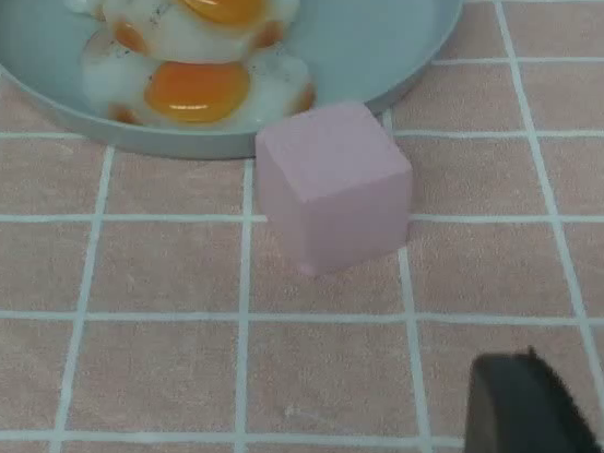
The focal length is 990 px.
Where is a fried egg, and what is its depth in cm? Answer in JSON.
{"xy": [149, 92], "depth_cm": 34.9}
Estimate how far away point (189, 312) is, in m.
0.29
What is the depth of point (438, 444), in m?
0.25
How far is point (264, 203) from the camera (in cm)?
30.8
